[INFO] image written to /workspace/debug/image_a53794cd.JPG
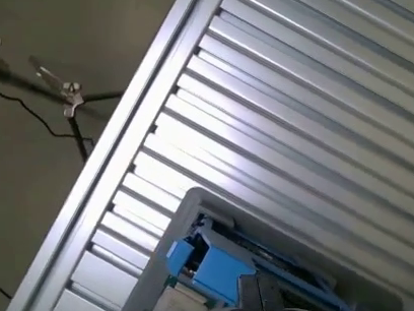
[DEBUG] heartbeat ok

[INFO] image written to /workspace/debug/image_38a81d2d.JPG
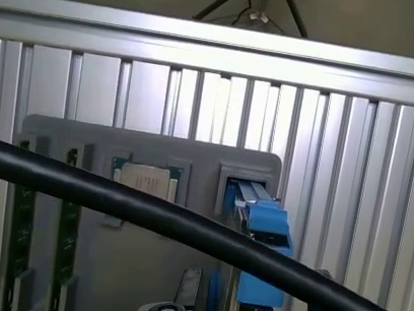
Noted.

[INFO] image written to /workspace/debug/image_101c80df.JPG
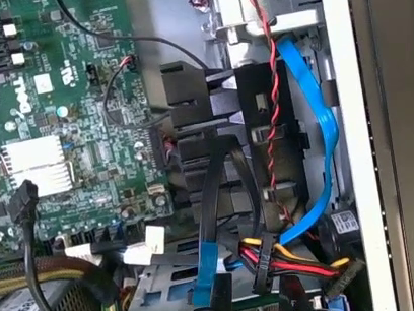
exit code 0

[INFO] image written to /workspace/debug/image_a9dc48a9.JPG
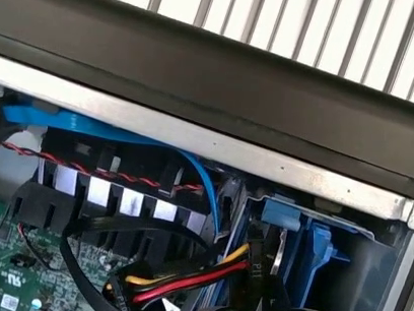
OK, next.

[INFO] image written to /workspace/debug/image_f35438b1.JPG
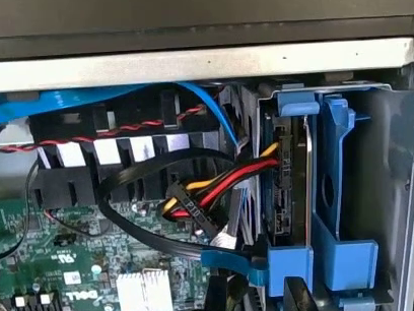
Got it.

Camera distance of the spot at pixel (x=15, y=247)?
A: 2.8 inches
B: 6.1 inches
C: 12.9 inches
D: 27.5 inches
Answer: C
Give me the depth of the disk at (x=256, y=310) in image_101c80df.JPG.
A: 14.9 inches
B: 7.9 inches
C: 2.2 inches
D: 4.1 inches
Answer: B
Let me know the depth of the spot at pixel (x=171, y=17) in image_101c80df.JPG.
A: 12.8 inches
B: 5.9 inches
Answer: A
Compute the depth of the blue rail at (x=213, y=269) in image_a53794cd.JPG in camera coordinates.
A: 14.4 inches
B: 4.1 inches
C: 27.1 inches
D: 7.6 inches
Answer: D
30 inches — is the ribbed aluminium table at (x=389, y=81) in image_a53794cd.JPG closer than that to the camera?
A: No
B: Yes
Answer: B
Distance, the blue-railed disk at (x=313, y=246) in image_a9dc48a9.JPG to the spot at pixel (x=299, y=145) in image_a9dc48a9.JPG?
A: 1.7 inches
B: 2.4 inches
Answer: B
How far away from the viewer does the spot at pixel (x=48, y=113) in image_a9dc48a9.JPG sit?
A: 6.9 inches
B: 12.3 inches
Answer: A
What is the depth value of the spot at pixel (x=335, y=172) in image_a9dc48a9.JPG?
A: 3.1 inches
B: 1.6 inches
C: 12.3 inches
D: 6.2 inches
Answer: D
